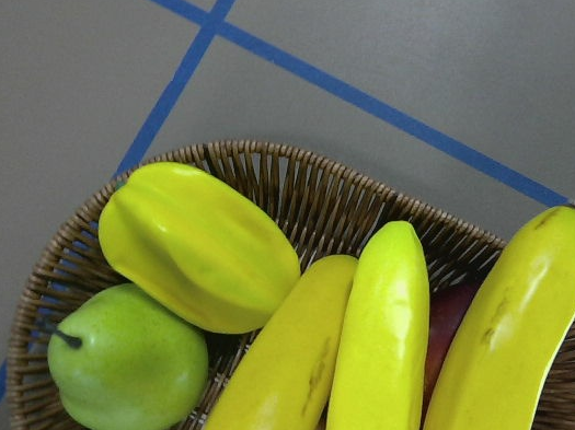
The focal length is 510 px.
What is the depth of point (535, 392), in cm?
19.2
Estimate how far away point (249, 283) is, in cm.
24.2
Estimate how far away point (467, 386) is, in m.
0.193
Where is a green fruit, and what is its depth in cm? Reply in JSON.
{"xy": [133, 380], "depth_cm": 22.4}
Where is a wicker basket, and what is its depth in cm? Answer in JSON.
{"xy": [328, 208], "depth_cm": 28.2}
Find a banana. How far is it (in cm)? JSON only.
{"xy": [522, 310], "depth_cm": 19.5}
